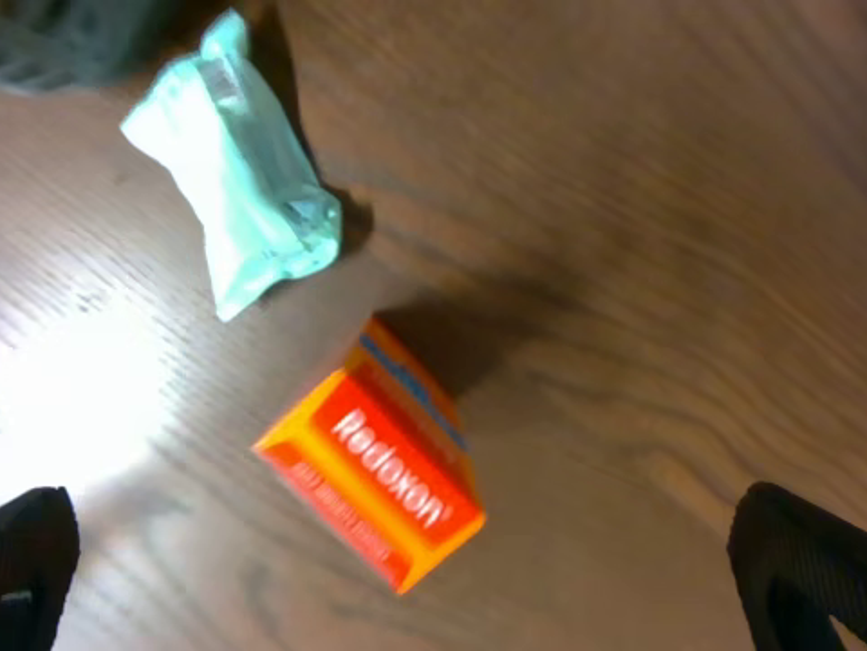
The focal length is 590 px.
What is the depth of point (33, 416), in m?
0.328
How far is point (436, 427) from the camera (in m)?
0.225
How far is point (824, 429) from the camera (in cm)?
32.9
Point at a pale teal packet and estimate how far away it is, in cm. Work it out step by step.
Location: (206, 123)
Edges: (174, 62), (287, 276)
Apparent span = sqrt((287 - 174)^2 + (276 - 62)^2) = 242 px
True span: about 11.4 cm
Distance = focal length * true span / apparent span = 590 * 11.4 / 242 = 27.8 cm
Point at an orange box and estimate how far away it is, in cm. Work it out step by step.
Location: (363, 449)
Edges: (317, 387), (468, 538)
Apparent span = sqrt((468 - 317)^2 + (538 - 387)^2) = 214 px
True span: about 6.7 cm
Distance = focal length * true span / apparent span = 590 * 6.7 / 214 = 18.5 cm
